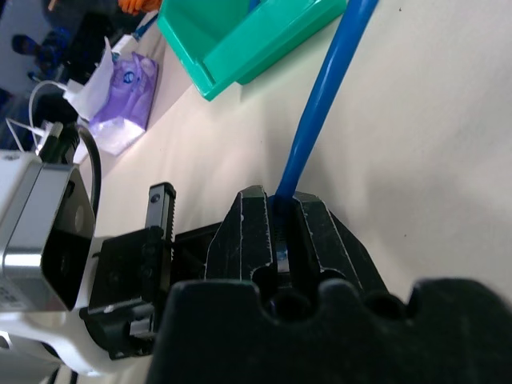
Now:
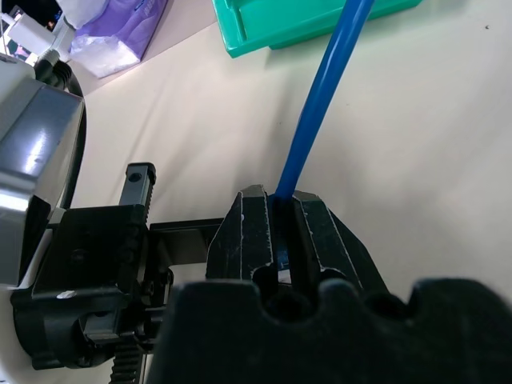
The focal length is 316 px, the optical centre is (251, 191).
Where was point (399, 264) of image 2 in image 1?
[379, 222]
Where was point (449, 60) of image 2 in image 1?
[379, 44]
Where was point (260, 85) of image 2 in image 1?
[240, 116]
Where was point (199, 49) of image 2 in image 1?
[188, 104]
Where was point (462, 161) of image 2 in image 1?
[409, 119]
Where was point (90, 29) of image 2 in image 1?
[100, 117]
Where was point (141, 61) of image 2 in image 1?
[145, 130]
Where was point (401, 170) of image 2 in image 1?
[363, 145]
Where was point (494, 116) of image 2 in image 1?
[424, 75]
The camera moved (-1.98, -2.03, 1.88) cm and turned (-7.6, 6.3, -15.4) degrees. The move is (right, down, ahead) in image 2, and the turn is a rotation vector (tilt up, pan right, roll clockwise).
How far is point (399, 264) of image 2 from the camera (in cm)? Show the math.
Match in image 1: (379, 222)
Lens distortion: small
Without the rotation = (379, 222) rotated by (7.6, -6.3, 15.4) degrees = (333, 207)
Disparity in x = 333 - 399 = -66 px
Pixels from centre = 333 - 251 = 82 px
Depth = (focal length × move right - pixels from centre × move ahead) / disparity = (316 × (-1.98) - 82 × 1.88) / (-66) = (-625.68 - 154.16) / (-66) = -779.84 / (-66) = 11.8 cm
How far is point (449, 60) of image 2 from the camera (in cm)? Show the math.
Match in image 1: (379, 44)
Lens distortion: small
Without the rotation = (379, 44) rotated by (7.6, -6.3, 15.4) degrees = (387, 35)
Disparity in x = 387 - 449 = -62 px
Pixels from centre = 387 - 251 = 136 px
Depth = (focal length × move right - pixels from centre × move ahead) / disparity = (316 × (-1.98) - 136 × 1.88) / (-62) = (-625.68 - 255.68) / (-62) = -881.36 / (-62) = 14.2 cm
